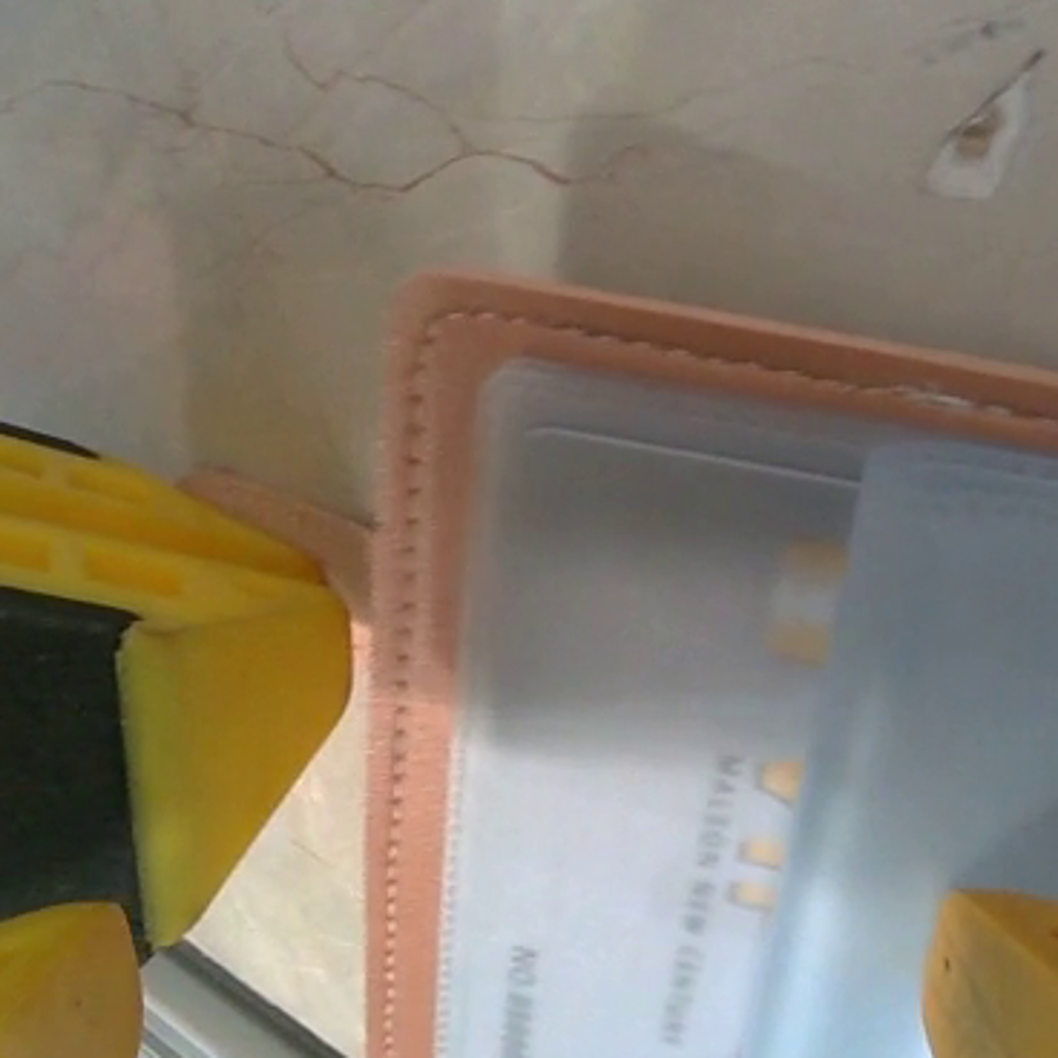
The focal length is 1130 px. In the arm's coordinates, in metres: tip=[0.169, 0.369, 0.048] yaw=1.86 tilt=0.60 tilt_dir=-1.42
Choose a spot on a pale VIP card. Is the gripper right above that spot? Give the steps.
Pale VIP card: at (648, 654)
Going straight down, the gripper lands at: (662, 816)
Gap right in the picture ≈ -0.002 m
Gap up in the picture ≈ 0.018 m
Picture right, in the arm's axes = (cos(yaw), sin(yaw)) = (cos(1.86), sin(1.86)) = (-0.285, 0.958)
Picture up, in the arm's axes = (-sin(yaw), cos(yaw)) = (-0.958, -0.285)
Move = gap right · picture right + gap up · picture up = -0.002 · (-0.285, 0.958) + 0.018 · (-0.958, -0.285) = (-0.017, -0.007) m
Target = tip + move = (0.169, 0.369) + (-0.017, -0.007) = (0.152, 0.362) m
Length of the move = √((-0.017)² + (-0.007)²) = 0.018 m
Lined up (within 0.02 m)? 0.018 < 0.02, so yes
